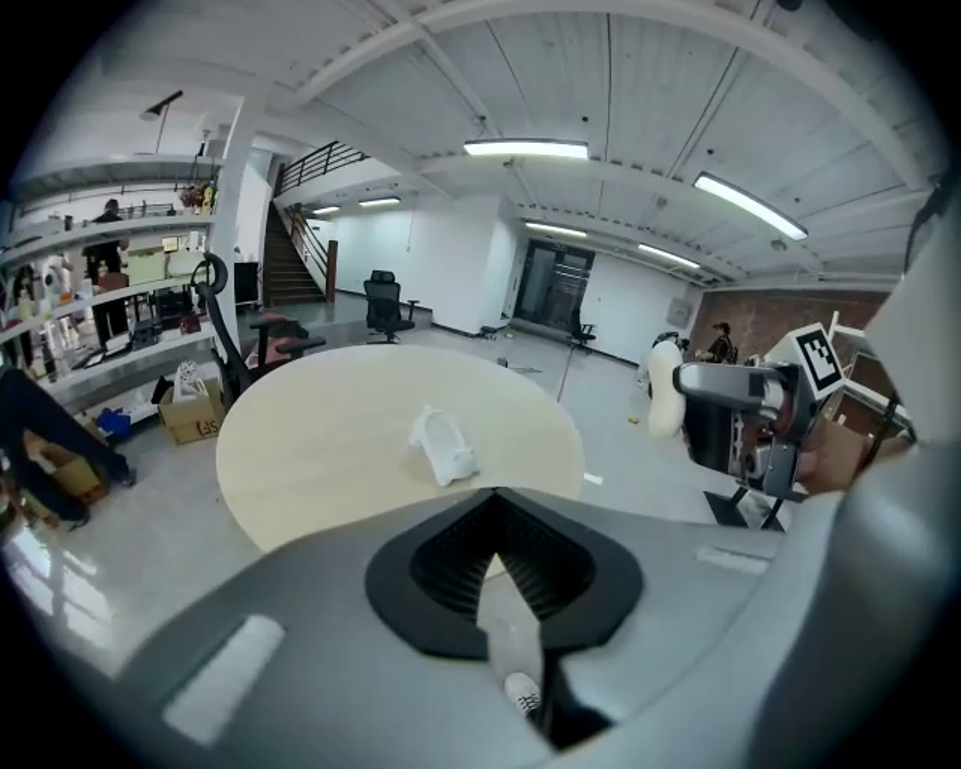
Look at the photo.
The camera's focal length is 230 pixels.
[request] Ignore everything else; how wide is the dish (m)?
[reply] The dish: about 0.076 meters.
